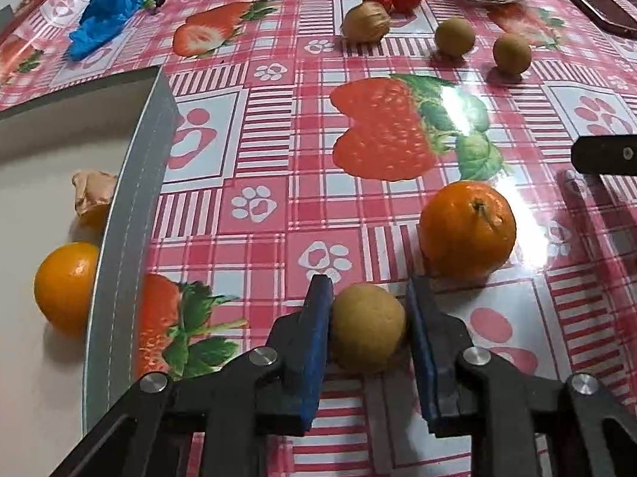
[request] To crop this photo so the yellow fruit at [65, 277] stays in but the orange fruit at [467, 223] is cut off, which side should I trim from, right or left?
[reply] right
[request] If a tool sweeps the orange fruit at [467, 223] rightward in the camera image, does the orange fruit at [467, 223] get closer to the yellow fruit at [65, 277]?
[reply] no
